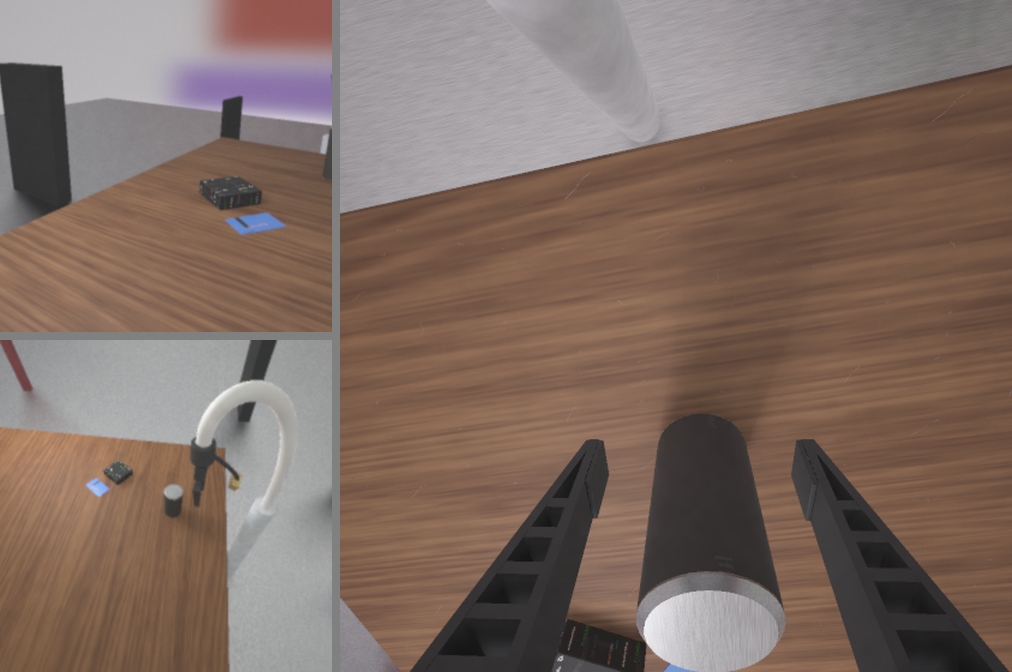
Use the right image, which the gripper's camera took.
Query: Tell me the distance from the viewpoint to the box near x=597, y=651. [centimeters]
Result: It's about 33.6 centimeters away.
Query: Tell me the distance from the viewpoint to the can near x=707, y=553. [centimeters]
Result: It's about 15.1 centimeters away.
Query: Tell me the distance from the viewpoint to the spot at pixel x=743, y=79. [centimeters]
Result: It's about 74.6 centimeters away.
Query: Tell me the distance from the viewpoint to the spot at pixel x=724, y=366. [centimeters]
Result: It's about 23.9 centimeters away.
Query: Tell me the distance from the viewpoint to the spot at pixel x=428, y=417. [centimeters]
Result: It's about 26.3 centimeters away.
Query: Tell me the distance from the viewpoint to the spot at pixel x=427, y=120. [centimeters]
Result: It's about 79.6 centimeters away.
